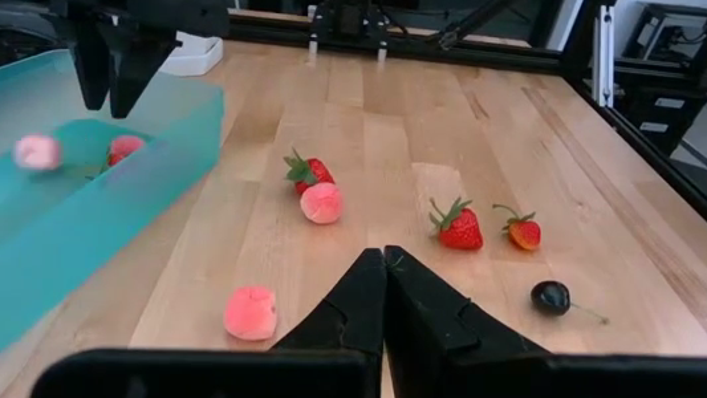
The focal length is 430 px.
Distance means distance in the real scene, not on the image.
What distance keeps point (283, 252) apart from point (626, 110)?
2.261 ft

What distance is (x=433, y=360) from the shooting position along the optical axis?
0.064m

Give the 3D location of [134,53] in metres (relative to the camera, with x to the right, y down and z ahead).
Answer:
(-0.166, -0.110, 0.318)

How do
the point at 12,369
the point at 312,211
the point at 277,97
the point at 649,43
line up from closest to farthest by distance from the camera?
the point at 12,369, the point at 312,211, the point at 277,97, the point at 649,43

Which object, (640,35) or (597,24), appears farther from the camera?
(640,35)

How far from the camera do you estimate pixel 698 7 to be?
2934 mm

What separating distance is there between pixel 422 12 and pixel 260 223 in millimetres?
690

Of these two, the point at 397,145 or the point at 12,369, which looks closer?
the point at 12,369

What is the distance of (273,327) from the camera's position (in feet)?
0.829

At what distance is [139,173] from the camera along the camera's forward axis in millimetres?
291

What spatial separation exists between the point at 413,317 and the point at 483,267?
276 millimetres

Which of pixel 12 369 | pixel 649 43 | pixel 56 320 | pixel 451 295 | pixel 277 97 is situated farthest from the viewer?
pixel 649 43

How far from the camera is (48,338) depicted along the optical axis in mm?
243

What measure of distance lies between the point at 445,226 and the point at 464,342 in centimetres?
28.2

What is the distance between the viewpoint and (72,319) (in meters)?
0.254

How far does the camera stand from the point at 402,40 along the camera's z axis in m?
0.681

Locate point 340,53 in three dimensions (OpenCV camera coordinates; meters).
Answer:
(-0.022, -0.230, 0.677)

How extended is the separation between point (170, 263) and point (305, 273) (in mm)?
95

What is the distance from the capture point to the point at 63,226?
0.242m

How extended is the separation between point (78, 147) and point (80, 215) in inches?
7.08

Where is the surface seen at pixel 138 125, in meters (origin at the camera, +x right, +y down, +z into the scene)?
(-0.218, -0.075, 0.427)

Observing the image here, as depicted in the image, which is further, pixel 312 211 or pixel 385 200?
pixel 385 200

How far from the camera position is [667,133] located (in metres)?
0.755
